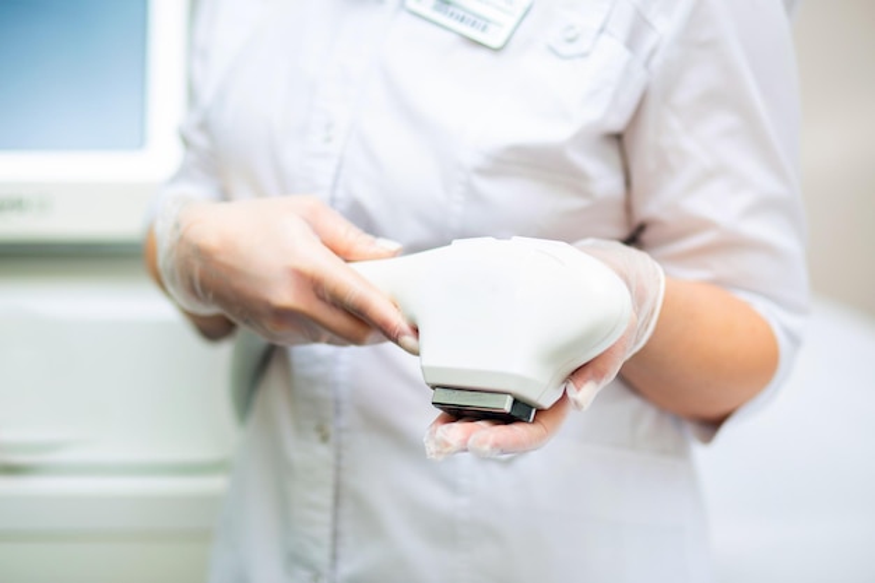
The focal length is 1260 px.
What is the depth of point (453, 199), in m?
0.874
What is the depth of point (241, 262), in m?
0.857
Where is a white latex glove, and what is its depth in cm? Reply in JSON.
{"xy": [277, 269], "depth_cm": 83.2}
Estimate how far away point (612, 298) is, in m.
0.689
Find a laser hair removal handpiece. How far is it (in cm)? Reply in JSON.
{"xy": [505, 319], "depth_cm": 68.1}
